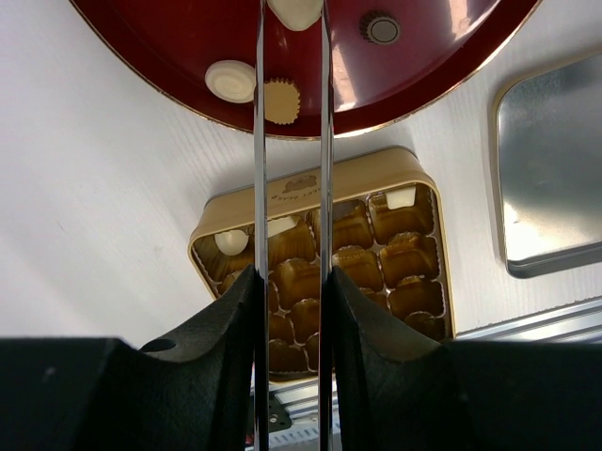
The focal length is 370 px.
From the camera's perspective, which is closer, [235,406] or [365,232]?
[235,406]

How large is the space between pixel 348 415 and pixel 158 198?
27.3 centimetres

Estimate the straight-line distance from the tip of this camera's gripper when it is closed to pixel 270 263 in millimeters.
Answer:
134

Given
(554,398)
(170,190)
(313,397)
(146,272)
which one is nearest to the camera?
(554,398)

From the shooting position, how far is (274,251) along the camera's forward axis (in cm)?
28.6

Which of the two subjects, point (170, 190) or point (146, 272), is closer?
point (170, 190)

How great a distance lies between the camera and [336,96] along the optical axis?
25.8 cm

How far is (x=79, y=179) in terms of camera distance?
0.30 m

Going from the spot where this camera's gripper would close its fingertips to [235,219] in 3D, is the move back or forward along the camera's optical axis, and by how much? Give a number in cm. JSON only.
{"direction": "forward", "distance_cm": 11.1}

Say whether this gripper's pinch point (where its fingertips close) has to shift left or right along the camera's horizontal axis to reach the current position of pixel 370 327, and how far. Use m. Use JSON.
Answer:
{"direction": "right", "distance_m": 0.019}

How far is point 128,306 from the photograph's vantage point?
0.38 meters

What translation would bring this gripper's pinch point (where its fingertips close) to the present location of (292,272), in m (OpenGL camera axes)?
(-0.005, -0.021, -0.172)

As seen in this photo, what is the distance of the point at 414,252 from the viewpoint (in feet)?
1.02

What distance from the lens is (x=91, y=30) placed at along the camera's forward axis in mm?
240

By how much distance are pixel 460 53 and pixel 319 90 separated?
0.09 m

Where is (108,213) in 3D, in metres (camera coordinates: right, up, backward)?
(-0.166, 0.012, -0.316)

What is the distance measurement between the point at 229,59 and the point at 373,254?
170 millimetres

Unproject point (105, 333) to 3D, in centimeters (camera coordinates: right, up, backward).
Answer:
(-21.3, -11.5, -39.8)

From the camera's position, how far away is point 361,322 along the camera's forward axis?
87 millimetres

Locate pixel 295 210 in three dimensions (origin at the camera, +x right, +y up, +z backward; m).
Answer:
(-0.004, 0.011, -0.247)

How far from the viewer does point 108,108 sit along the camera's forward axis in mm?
267

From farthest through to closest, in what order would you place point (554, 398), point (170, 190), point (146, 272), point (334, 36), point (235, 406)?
point (146, 272) > point (170, 190) > point (334, 36) > point (235, 406) > point (554, 398)

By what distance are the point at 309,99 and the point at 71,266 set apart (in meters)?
0.27

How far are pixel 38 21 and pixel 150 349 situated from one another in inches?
10.71

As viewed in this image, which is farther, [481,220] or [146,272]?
[146,272]

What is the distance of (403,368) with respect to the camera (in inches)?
1.80

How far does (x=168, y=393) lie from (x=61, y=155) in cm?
30.7
